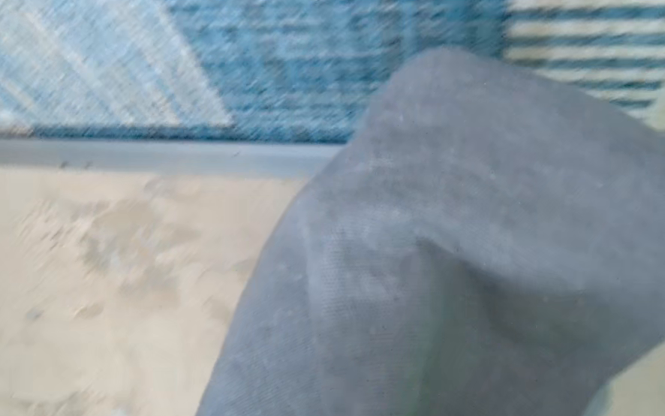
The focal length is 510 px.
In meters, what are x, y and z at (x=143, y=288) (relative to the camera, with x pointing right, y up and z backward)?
(-0.090, -0.036, -0.252)

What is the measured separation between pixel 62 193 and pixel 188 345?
0.112 metres

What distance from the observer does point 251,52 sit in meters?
0.230

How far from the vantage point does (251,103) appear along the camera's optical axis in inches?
10.43

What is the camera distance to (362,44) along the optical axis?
215 millimetres

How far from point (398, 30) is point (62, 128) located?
0.218m

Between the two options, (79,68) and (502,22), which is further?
(79,68)

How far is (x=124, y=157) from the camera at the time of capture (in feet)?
0.940

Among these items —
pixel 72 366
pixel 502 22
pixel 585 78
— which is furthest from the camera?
pixel 72 366

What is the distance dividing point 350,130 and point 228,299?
0.339 ft

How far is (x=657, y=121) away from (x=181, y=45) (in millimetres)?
225

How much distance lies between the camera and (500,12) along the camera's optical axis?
7.40 inches

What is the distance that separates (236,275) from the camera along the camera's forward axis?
24.4 centimetres

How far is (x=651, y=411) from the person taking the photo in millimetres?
190

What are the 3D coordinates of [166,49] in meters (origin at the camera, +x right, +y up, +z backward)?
(-0.076, 0.069, -0.237)

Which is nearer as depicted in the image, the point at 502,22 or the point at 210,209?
the point at 502,22

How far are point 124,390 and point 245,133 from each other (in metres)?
0.136

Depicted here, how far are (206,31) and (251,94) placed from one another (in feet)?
0.140

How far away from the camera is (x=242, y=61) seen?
0.237m

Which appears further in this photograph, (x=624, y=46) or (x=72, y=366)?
(x=72, y=366)

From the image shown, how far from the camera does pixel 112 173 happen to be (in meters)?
0.279

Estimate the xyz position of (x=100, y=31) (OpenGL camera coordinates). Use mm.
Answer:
(-104, 75, -232)

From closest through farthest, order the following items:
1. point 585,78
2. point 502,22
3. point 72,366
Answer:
point 502,22
point 585,78
point 72,366
